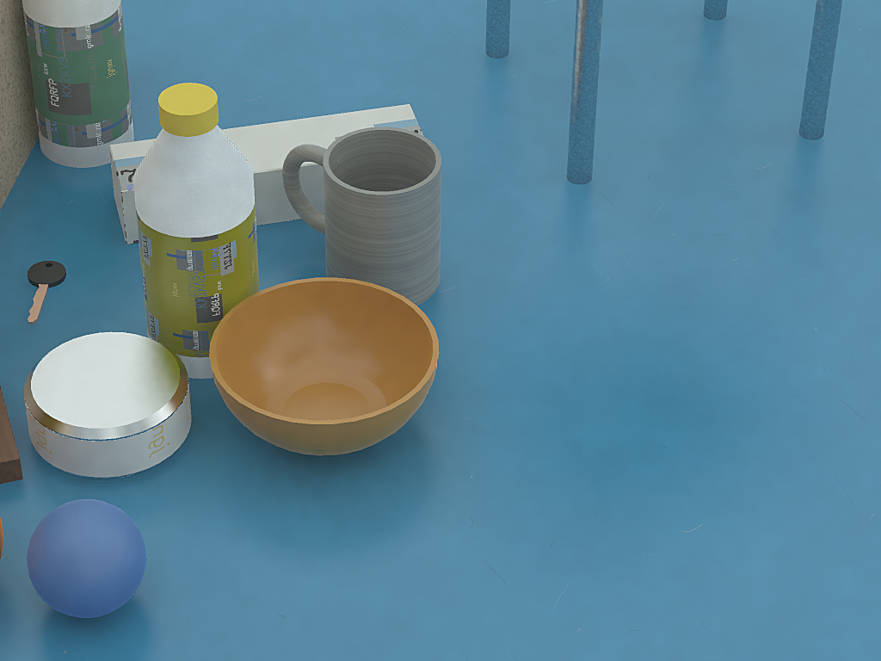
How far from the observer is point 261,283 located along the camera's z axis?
50.87 inches

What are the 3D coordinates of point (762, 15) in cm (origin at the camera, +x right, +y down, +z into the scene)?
(21.7, -21.2, 152.3)

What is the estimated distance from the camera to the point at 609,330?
1263 millimetres

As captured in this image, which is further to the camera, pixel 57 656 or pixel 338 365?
pixel 338 365

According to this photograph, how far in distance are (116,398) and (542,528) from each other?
8.99 inches

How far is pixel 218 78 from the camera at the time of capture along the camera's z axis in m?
1.46

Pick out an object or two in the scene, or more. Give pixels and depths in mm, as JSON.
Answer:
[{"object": "bowl", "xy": [324, 363], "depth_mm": 1226}, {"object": "bottle", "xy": [194, 225], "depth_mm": 1162}]

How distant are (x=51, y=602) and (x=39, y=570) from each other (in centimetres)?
1.7

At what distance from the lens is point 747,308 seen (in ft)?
4.20

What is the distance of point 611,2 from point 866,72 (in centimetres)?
18.3

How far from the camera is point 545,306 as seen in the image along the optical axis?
4.193 feet

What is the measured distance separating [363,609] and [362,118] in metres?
0.37

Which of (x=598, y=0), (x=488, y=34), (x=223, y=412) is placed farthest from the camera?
(x=488, y=34)

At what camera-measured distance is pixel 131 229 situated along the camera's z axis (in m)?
1.31

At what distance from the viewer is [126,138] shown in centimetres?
138.7

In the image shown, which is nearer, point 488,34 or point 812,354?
point 812,354

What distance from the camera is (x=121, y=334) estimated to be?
1.20m

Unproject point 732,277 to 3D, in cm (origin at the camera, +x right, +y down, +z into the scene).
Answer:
(16.8, -3.0, 130.1)
